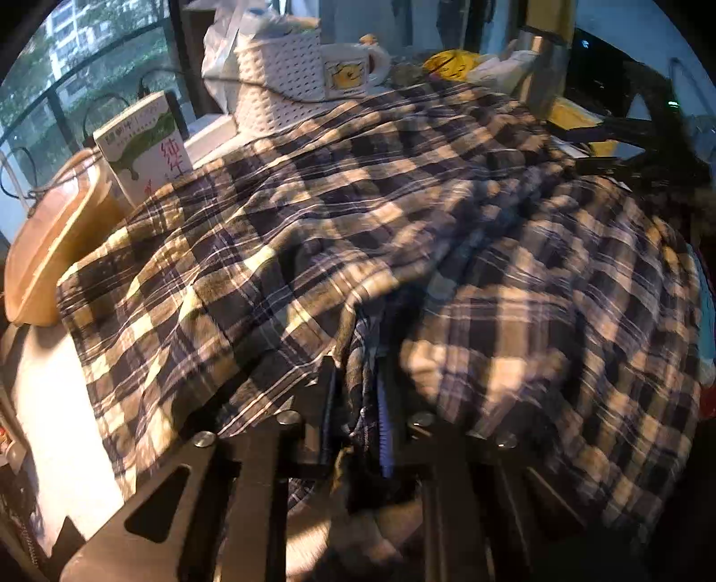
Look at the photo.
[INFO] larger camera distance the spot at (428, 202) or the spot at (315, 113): the spot at (315, 113)
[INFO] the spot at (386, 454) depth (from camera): 0.06 meters
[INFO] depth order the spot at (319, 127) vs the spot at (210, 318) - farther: the spot at (319, 127)
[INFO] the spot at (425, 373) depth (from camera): 0.11 meters
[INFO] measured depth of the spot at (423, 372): 0.11 meters
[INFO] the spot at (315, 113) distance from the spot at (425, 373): 0.31 meters
